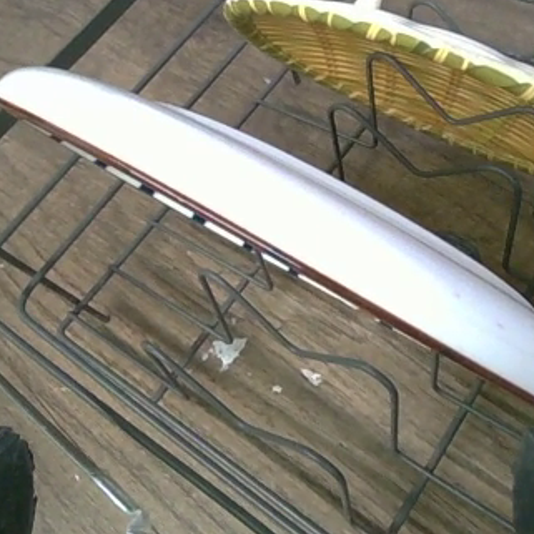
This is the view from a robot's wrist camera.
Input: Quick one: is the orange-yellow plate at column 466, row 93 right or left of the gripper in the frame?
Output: Right.
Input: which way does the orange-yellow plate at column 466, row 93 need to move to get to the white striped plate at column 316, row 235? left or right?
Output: Left.
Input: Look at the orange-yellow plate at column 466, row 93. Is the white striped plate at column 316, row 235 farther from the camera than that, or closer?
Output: Closer.
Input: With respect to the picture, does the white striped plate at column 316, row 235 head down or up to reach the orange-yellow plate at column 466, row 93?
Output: Up.
